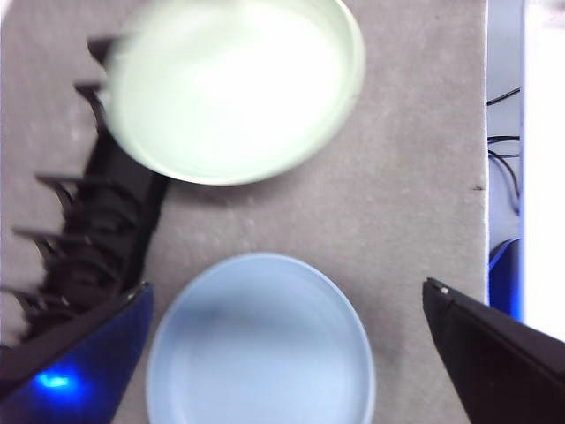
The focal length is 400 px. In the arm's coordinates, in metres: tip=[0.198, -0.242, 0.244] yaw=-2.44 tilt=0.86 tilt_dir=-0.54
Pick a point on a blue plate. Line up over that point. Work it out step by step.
Blue plate: at (259, 344)
Where the gripper would land: (391, 357)
Gap right in the image ≈ -0.113 m
Gap up in the image ≈ 0.015 m
Image right, in the arm's axes = (cos(yaw), sin(yaw)) = (cos(-2.44), sin(-2.44)) = (-0.764, -0.645)
Image up, in the arm's axes = (-sin(yaw), cos(yaw)) = (0.645, -0.764)
Move = gap right * image right + gap up * image up = -0.113 * (-0.764, -0.645) + 0.015 * (0.645, -0.764) = (0.096, 0.061) m
Target = tip + move = (0.198, -0.242) + (0.096, 0.061) = (0.294, -0.181) m
Length of the move = sqrt(0.096^2 + 0.061^2) = 0.114 m
Lined up before moving (within 0.02 m)? 0.114 >= 0.02, so no
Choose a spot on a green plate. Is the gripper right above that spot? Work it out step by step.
Green plate: at (230, 84)
Where the gripper would land: (391, 357)
Gap right in the image ≈ -0.105 m
Gap up in the image ≈ 0.237 m
Image right, in the arm's axes = (cos(yaw), sin(yaw)) = (cos(-2.44), sin(-2.44)) = (-0.764, -0.645)
Image up, in the arm's axes = (-sin(yaw), cos(yaw)) = (0.645, -0.764)
Move = gap right * image right + gap up * image up = -0.105 * (-0.764, -0.645) + 0.237 * (0.645, -0.764) = (0.233, -0.113) m
Target = tip + move = (0.198, -0.242) + (0.233, -0.113) = (0.431, -0.355) m
Length of the move = sqrt(0.233^2 + (-0.113)^2) = 0.259 m
Lined up (within 0.02 m)? 0.259 >= 0.02, so no
